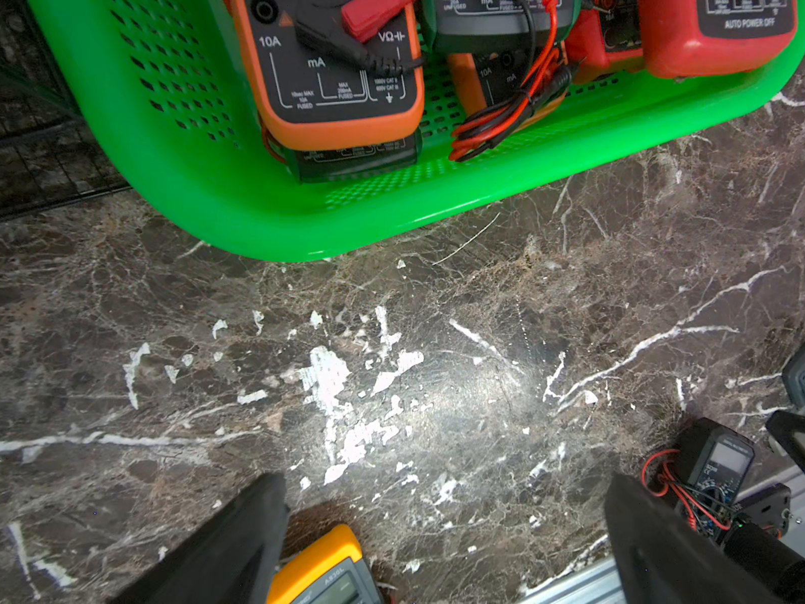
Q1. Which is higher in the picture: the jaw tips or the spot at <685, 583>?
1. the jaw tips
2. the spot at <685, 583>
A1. 1. the jaw tips

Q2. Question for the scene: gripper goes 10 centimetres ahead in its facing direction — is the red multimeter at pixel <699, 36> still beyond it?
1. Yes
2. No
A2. 1. Yes

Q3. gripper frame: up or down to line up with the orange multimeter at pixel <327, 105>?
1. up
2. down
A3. 1. up

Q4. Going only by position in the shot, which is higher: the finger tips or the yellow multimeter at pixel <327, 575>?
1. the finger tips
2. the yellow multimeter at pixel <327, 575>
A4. 1. the finger tips

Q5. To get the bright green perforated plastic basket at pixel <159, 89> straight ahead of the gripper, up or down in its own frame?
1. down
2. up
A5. 2. up

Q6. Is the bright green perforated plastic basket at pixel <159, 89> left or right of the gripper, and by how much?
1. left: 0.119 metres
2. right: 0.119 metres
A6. 1. left: 0.119 metres

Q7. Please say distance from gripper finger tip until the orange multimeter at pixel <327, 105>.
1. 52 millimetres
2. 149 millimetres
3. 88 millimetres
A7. 2. 149 millimetres

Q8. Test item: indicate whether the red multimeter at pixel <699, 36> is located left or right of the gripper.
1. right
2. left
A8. 1. right

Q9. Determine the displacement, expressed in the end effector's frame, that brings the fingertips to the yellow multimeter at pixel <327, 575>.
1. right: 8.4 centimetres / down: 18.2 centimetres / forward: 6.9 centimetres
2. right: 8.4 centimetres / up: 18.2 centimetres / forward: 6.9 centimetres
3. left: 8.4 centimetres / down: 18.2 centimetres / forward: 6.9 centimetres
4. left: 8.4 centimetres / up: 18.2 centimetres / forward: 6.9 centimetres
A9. 3. left: 8.4 centimetres / down: 18.2 centimetres / forward: 6.9 centimetres

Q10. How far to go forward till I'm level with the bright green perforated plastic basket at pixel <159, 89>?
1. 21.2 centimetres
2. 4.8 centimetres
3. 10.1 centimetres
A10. 3. 10.1 centimetres

